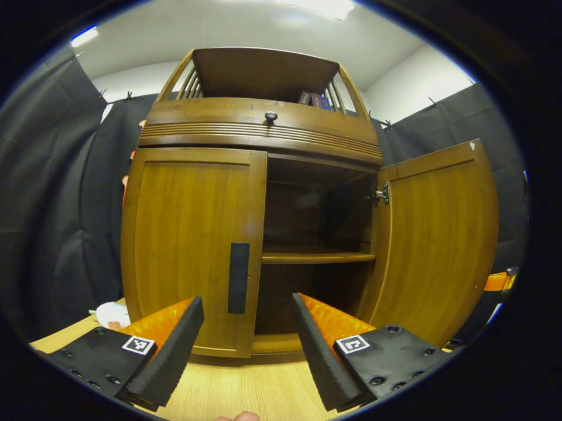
> For this image, determine the depth of the shoe cabinet near column 254, row 134.
A: 65 cm B: 19 cm C: 35 cm
C: 35 cm
> For this image, determine the depth of the surface at column 277, row 151.
A: 37 cm B: 23 cm
A: 37 cm
> For this image, determine the depth of the surface at column 151, row 323.
A: 7 cm B: 5 cm C: 3 cm D: 11 cm
A: 7 cm
> For this image, determine the depth of the surface at column 141, row 285.
A: 17 cm B: 27 cm C: 10 cm
B: 27 cm
> For this image, determine the depth of the surface at column 246, row 202.
A: 10 cm B: 34 cm C: 19 cm D: 61 cm
B: 34 cm
> For this image, determine the depth of the surface at column 275, row 185.
A: 345 cm B: 72 cm C: 33 cm D: 158 cm
B: 72 cm
> How much distance separates the camera from the surface at column 363, row 272?
A: 88 cm B: 21 cm C: 43 cm D: 10 cm
C: 43 cm
> Is the surface at column 364, row 93 more than 66 cm from where the picture was taken?
A: No B: Yes
B: Yes
